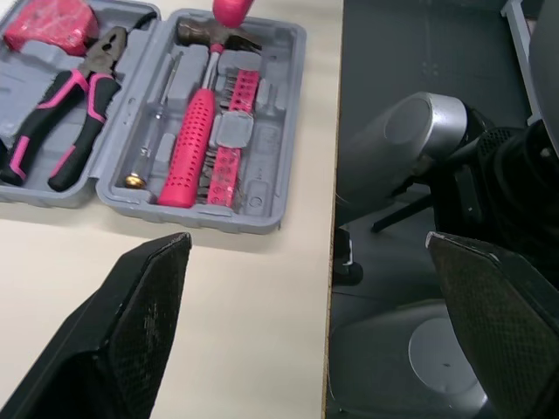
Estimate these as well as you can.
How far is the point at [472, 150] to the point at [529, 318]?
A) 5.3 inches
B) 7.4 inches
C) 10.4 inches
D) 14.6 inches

C

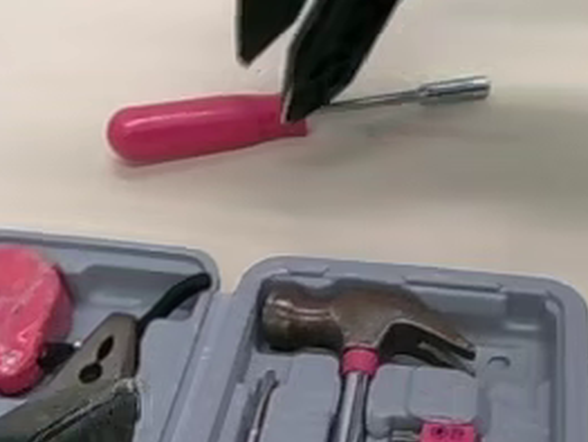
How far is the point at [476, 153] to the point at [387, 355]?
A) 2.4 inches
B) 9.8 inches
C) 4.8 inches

C

